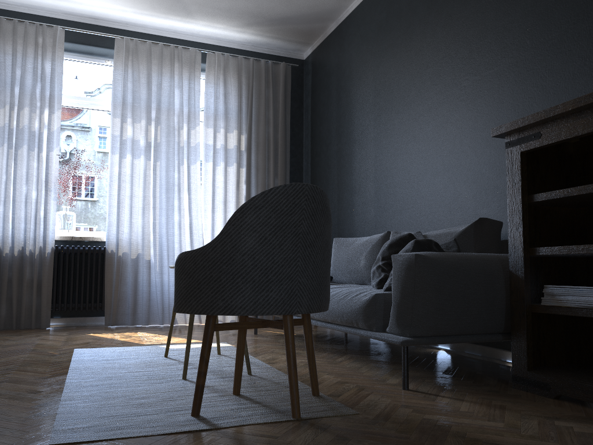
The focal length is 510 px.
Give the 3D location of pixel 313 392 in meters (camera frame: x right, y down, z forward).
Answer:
(0.07, 0.66, 2.09)

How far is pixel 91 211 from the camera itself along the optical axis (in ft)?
16.9

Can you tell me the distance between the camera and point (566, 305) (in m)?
2.05

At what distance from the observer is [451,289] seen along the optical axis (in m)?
2.23

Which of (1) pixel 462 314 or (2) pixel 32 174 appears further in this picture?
(2) pixel 32 174

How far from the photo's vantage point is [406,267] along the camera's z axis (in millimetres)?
2236

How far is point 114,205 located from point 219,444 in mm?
3766

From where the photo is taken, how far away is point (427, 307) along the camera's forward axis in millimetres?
2212

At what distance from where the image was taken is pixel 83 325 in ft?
15.8

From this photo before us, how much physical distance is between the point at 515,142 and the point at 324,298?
1.15 metres

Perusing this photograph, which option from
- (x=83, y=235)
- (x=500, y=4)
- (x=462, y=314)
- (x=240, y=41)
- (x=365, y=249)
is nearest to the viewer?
(x=462, y=314)

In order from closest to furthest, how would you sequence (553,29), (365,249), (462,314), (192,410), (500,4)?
(192,410) < (462,314) < (553,29) < (500,4) < (365,249)

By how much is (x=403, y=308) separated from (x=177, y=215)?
3276 mm

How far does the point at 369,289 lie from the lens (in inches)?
110

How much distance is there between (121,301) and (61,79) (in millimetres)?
2148

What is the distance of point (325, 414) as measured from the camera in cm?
181

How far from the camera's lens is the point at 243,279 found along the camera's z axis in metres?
1.73

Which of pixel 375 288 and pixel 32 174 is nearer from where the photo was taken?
pixel 375 288

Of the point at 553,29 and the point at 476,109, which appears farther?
the point at 476,109

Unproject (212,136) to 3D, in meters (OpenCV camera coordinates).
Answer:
(-0.86, -0.96, 5.25)

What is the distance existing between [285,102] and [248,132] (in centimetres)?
56

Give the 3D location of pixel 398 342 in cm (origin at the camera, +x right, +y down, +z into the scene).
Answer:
(43, 48, 219)

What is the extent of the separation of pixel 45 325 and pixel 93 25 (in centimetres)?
292
